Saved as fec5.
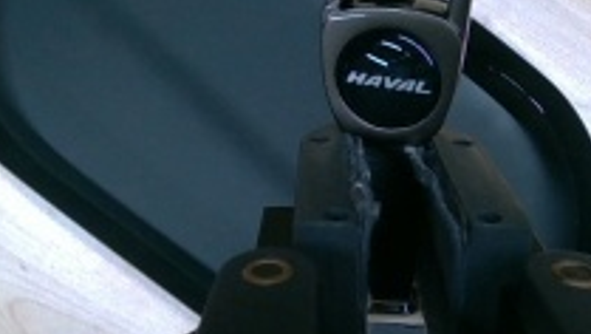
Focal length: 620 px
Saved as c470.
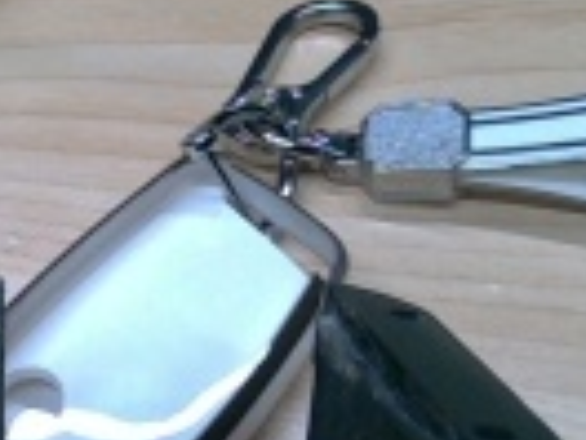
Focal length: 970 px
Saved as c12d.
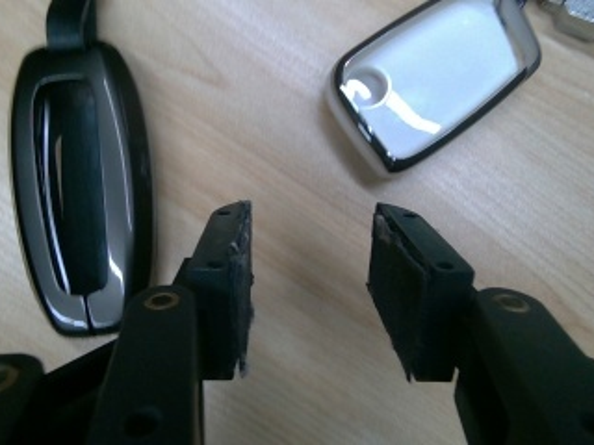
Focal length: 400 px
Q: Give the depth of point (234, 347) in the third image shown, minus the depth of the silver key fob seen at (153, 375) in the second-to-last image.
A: -63 mm
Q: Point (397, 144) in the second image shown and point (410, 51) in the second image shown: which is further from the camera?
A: Point (410, 51) in the second image shown
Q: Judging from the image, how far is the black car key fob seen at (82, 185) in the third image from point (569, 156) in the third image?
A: 158 mm
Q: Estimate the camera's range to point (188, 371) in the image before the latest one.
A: 141 mm
